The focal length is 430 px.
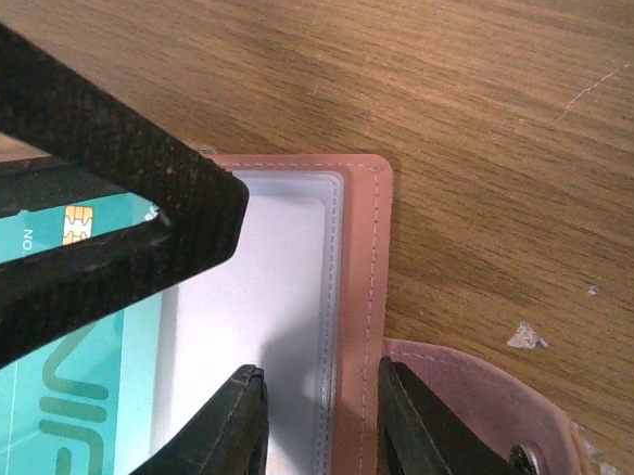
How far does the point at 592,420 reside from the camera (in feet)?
0.282

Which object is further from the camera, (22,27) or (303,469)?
(22,27)

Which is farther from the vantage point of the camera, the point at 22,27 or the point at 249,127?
the point at 22,27

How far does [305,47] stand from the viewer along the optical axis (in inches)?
4.09

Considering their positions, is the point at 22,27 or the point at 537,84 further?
the point at 22,27

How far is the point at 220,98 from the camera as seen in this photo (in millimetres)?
110

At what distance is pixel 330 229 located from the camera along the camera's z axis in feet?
0.317

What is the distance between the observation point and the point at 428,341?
0.095 metres

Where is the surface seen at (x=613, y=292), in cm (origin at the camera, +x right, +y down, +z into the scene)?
(6.1, 1.1, 8.5)

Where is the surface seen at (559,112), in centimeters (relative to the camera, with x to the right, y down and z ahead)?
(5.1, -2.6, 8.8)

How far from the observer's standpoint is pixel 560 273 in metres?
0.088

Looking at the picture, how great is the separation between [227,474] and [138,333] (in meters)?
0.050

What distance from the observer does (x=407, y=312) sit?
0.097 meters

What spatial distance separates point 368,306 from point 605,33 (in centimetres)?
7.5

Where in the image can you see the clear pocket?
(37, 414)

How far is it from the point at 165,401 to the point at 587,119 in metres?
0.115

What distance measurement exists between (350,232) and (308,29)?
2.00 inches

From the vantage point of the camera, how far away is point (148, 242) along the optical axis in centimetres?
6.3
